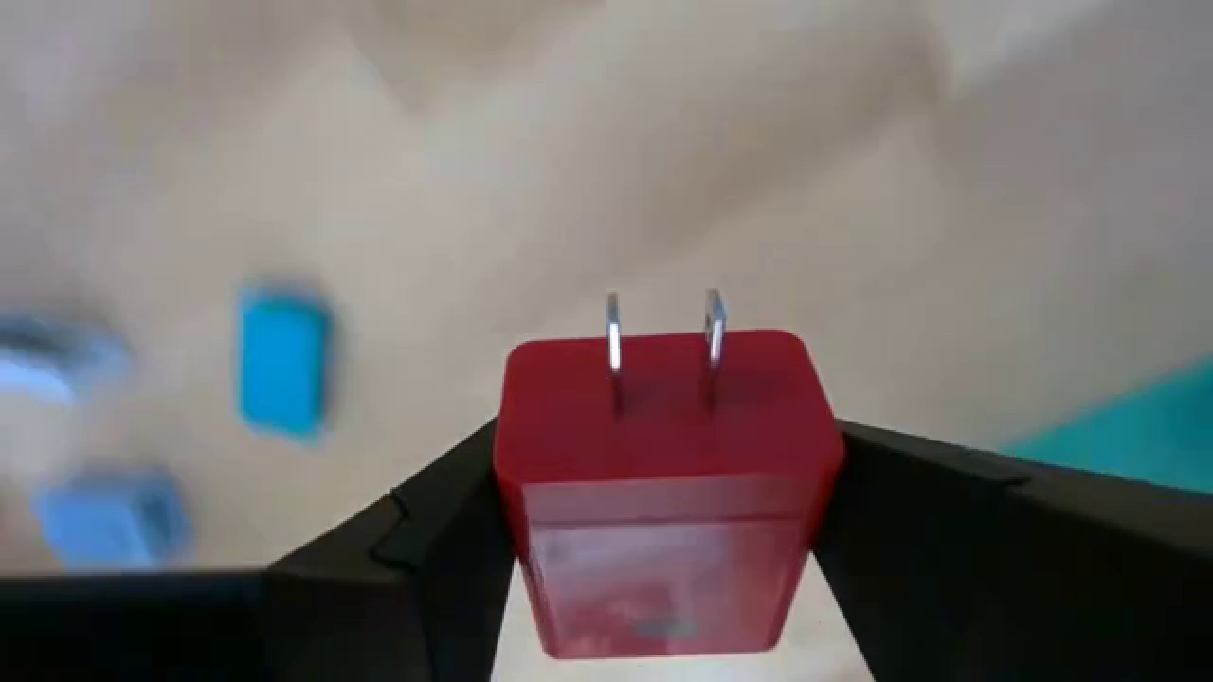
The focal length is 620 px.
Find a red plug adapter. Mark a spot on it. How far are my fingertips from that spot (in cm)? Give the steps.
Where the fingertips would meet: at (664, 442), depth: about 10.9 cm
Red plug adapter: at (662, 482), depth: about 7.7 cm
Ahead = object depth - fingertip depth = 7.7 - 10.9 = -3.2 cm
Right of the fingertips: about -0.3 cm
Down from the fingertips: about 0.0 cm
Distance = sqrt(ahead^2 + right^2 + down^2) = sqrt((-3.2)^2 + (-0.3)^2 + 0.0^2) = 3.2 cm
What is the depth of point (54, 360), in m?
0.27
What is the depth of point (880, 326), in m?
0.24
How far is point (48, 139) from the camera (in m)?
0.26
